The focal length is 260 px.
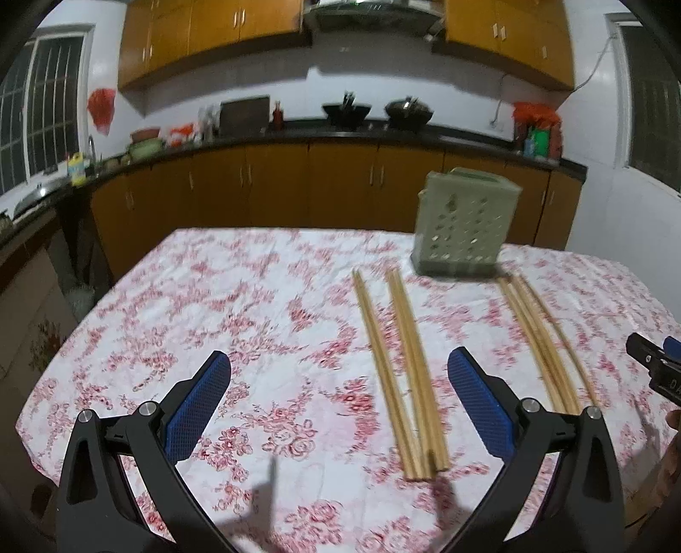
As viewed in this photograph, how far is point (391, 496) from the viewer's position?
0.129 m

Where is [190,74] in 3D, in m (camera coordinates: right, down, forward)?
(-1.278, -1.733, 1.466)

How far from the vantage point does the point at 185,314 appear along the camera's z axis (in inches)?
10.91

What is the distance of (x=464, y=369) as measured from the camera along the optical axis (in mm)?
97

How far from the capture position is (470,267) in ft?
1.154

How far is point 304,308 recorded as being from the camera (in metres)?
0.299

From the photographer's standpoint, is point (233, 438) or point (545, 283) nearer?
point (233, 438)

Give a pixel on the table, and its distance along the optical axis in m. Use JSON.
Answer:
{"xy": [238, 298], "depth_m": 0.309}

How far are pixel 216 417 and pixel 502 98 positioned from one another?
245.0 cm

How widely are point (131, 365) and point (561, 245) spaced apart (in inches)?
92.58

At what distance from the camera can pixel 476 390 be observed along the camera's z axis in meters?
0.083

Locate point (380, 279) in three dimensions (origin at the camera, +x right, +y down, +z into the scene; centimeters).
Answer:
(5.5, 0.4, 35.1)

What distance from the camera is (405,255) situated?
0.406 m

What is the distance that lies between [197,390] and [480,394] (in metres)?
0.104

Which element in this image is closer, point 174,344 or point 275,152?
point 174,344

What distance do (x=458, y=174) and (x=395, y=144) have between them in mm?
1126

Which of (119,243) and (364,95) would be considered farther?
(364,95)

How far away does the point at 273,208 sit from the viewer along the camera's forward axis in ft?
5.030
